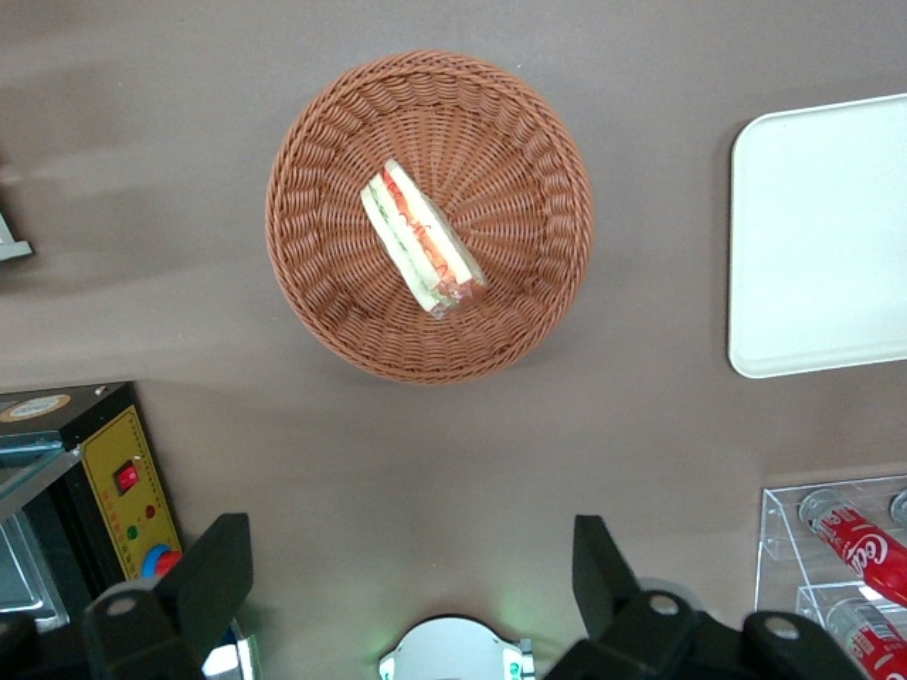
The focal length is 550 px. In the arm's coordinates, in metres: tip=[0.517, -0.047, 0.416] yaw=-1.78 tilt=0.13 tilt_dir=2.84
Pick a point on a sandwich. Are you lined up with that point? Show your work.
Sandwich: at (421, 238)
Going straight down, the gripper lands at: (443, 307)
Gap right in the picture ≈ -0.019 m
Gap up in the picture ≈ 0.051 m
Picture right, in the arm's axes = (cos(yaw), sin(yaw)) = (cos(-1.78), sin(-1.78)) = (-0.208, -0.978)
Picture up, in the arm's axes = (-sin(yaw), cos(yaw)) = (0.978, -0.208)
Move = gap right × picture right + gap up × picture up = -0.019 × (-0.208, -0.978) + 0.051 × (0.978, -0.208) = (0.054, 0.008) m
New position = tip + move = (0.517, -0.047) + (0.054, 0.008) = (0.571, -0.039) m
Distance to move = √(0.054² + 0.008²) = 0.055 m
Lined up (within 0.02 m)? 0.055 ≥ 0.02, so no
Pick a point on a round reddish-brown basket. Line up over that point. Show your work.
Round reddish-brown basket: at (517, 149)
Going straight down, the gripper lands at: (443, 307)
Gap right in the picture ≈ 0.067 m
Gap up in the picture ≈ 0.124 m
Picture right, in the arm's axes = (cos(yaw), sin(yaw)) = (cos(-1.78), sin(-1.78)) = (-0.208, -0.978)
Picture up, in the arm's axes = (-sin(yaw), cos(yaw)) = (0.978, -0.208)
Move = gap right × picture right + gap up × picture up = 0.067 × (-0.208, -0.978) + 0.124 × (0.978, -0.208) = (0.107, -0.091) m
New position = tip + move = (0.517, -0.047) + (0.107, -0.091) = (0.624, -0.138) m
Distance to move = √(0.107² + (-0.091)²) = 0.140 m
Already lined up (within 0.02 m)? 0.140 ≥ 0.02, so no
